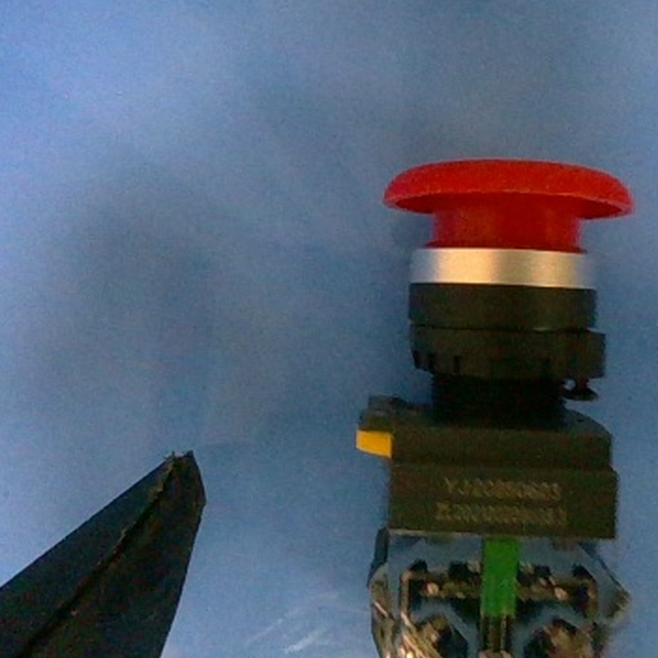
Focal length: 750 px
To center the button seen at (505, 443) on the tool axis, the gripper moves 0.2 cm to the right and 0.0 cm up.
